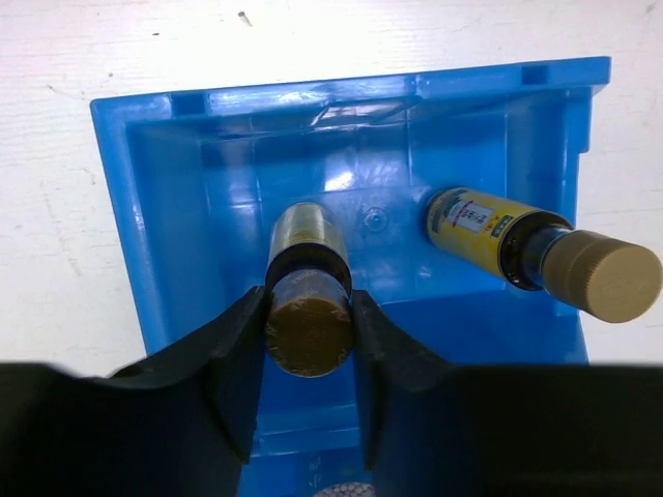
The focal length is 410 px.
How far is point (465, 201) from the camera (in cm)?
23.0
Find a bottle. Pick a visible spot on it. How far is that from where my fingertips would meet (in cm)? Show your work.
Where the fingertips would meet: at (309, 298), depth: about 14.9 cm
Bottle: at (608, 276), depth: about 13.4 cm
Ahead = object depth - fingertip depth = 13.4 - 14.9 = -1.5 cm
Right of the fingertips: about 10.0 cm
Down from the fingertips: about -0.9 cm
Straight-line distance = sqrt(ahead^2 + right^2 + down^2) = sqrt((-1.5)^2 + 10.0^2 + (-0.9)^2) = 10.2 cm
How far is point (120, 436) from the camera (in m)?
0.049
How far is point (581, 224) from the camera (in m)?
0.295
